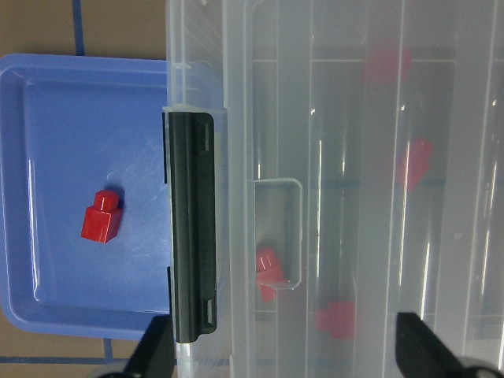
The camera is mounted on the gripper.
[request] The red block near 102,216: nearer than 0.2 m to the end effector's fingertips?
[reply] Nope
